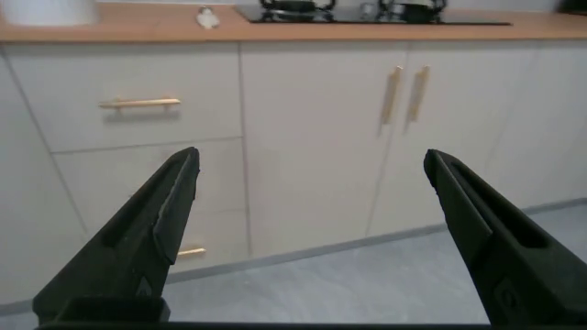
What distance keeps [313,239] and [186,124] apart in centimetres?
57.0

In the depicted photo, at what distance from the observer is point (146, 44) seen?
553 millimetres

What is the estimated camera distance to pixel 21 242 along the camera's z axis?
0.709 m

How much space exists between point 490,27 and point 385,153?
43.8cm

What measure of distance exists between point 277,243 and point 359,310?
34.7 cm

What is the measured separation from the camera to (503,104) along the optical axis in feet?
2.992

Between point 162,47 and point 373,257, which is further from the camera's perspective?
point 373,257

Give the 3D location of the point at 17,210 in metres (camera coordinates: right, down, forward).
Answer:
(-0.608, 0.104, 0.663)

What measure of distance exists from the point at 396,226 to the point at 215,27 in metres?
0.903

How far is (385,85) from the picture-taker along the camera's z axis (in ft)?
2.472

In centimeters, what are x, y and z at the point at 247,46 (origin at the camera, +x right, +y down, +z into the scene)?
(-8.9, -23.7, 60.2)

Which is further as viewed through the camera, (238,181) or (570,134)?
(570,134)

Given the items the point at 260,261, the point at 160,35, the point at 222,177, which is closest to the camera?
the point at 160,35

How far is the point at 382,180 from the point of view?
94.8 cm

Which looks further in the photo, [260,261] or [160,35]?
[260,261]

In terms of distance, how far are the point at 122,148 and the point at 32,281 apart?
0.487 meters

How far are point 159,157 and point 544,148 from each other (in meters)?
1.307

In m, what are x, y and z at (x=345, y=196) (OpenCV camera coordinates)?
(0.169, 0.102, 0.937)

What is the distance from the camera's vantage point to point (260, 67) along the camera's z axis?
634 mm

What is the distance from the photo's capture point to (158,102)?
60.2cm

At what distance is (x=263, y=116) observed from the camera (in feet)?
2.300

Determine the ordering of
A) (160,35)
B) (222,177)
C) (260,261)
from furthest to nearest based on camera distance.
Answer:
(260,261), (222,177), (160,35)

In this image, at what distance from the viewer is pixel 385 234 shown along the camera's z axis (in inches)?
44.00
